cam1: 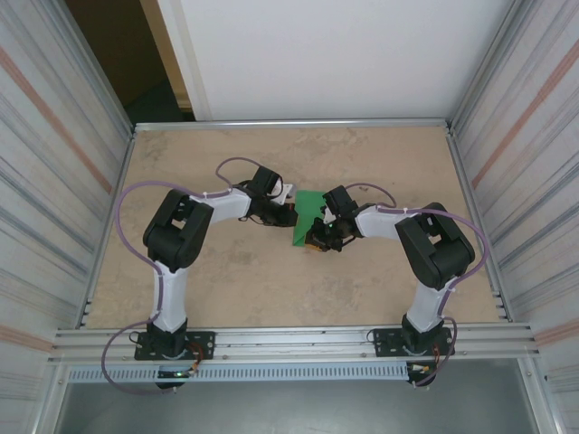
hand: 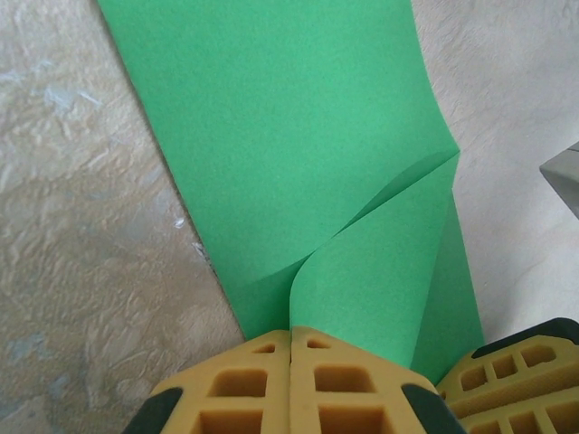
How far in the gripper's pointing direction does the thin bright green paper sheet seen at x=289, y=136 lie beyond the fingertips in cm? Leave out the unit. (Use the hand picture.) 2.6
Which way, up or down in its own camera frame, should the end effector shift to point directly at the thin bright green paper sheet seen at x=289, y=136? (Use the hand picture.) up
